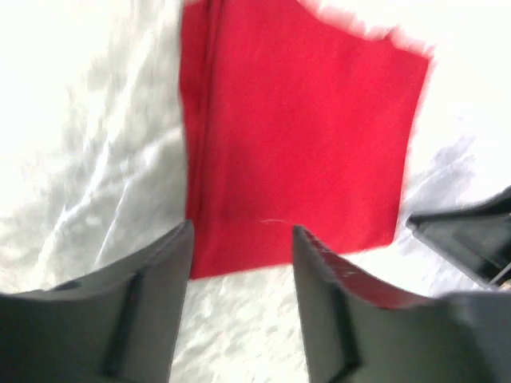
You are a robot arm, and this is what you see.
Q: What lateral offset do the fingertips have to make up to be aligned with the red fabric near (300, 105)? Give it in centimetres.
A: 4.3 cm right
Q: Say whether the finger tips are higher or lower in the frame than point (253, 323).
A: Higher
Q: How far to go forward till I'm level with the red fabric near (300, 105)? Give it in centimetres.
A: About 14.6 cm
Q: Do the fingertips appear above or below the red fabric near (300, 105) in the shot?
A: Below
